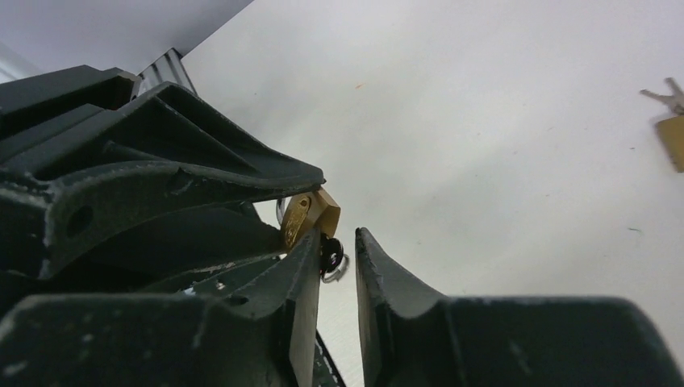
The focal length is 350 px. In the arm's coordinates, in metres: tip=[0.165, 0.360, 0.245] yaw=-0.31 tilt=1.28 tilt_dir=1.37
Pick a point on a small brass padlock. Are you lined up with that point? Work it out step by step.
Small brass padlock: at (312, 211)
Going straight down, the gripper lands at: (414, 290)
Error right in the image ≈ -0.012 m
Error up in the image ≈ 0.011 m
Image right, in the arm's axes = (cos(yaw), sin(yaw)) = (cos(-0.31), sin(-0.31)) = (0.952, -0.305)
Image up, in the arm's axes = (-sin(yaw), cos(yaw)) = (0.305, 0.952)
Move = error right * image right + error up * image up = -0.012 * (0.952, -0.305) + 0.011 * (0.305, 0.952) = (-0.008, 0.014) m
New position = tip + move = (0.165, 0.360) + (-0.008, 0.014) = (0.157, 0.374) m
Length of the move = sqrt((-0.008)^2 + 0.014^2) = 0.016 m
Lined up (within 0.02 m)? 0.016 < 0.02, so yes
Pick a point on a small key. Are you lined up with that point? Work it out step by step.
Small key: at (677, 109)
Going straight down, the gripper lands at: (414, 290)
Error right in the image ≈ 0.262 m
Error up in the image ≈ 0.156 m
Image right, in the arm's axes = (cos(yaw), sin(yaw)) = (cos(-0.31), sin(-0.31)) = (0.952, -0.305)
Image up, in the arm's axes = (-sin(yaw), cos(yaw)) = (0.305, 0.952)
Move = error right * image right + error up * image up = 0.262 * (0.952, -0.305) + 0.156 * (0.305, 0.952) = (0.297, 0.069) m
New position = tip + move = (0.165, 0.360) + (0.297, 0.069) = (0.462, 0.429) m
Length of the move = sqrt(0.297^2 + 0.069^2) = 0.305 m
Lined up (within 0.02 m)? 0.305 >= 0.02, so no
